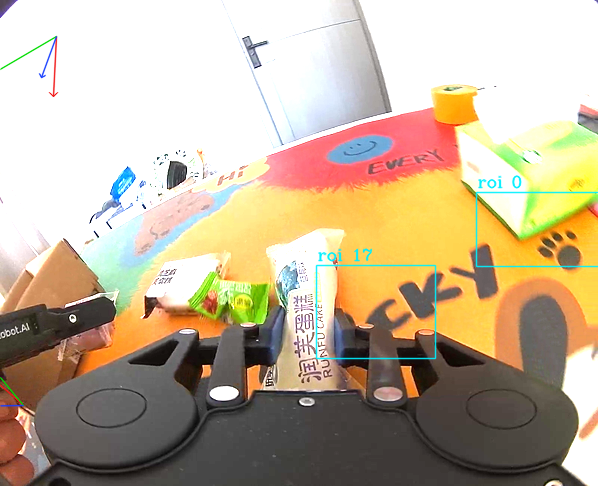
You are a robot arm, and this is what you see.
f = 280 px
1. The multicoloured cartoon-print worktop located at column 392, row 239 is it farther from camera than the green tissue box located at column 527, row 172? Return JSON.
{"answer": true}
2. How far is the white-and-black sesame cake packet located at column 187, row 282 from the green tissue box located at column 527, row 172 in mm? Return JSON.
{"answer_mm": 260}
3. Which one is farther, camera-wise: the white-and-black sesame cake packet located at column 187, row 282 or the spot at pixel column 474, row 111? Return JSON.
{"answer": "spot at pixel column 474, row 111"}
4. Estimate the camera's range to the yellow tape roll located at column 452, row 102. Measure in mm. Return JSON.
{"answer_mm": 324}
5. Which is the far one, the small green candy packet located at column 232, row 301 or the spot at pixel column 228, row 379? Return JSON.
{"answer": "small green candy packet located at column 232, row 301"}
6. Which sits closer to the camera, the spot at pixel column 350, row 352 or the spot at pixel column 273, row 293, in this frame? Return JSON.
{"answer": "spot at pixel column 350, row 352"}
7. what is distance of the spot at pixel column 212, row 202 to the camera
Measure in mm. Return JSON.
{"answer_mm": 393}
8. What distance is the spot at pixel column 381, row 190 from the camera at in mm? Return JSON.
{"answer_mm": 268}
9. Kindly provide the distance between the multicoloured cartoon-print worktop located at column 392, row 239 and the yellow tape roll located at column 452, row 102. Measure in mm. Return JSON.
{"answer_mm": 272}
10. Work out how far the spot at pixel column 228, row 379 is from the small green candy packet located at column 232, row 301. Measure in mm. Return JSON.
{"answer_mm": 125}
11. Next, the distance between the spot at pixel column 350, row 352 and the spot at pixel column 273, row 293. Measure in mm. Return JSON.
{"answer_mm": 125}
